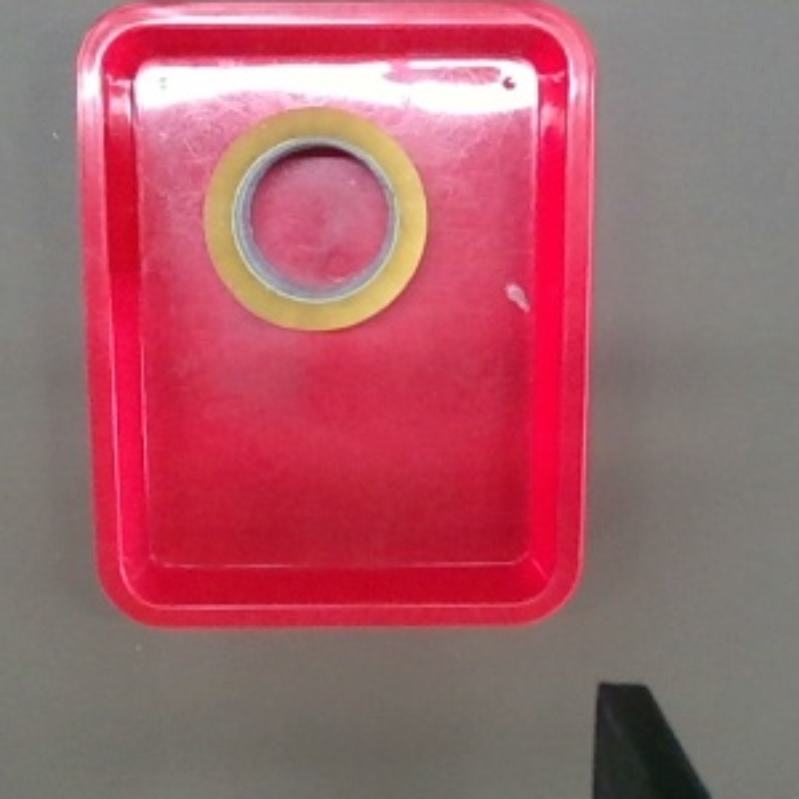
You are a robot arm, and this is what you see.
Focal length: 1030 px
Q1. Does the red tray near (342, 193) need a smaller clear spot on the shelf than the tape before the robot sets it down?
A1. no

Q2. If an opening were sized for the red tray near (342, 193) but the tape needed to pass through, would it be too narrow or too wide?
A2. too wide

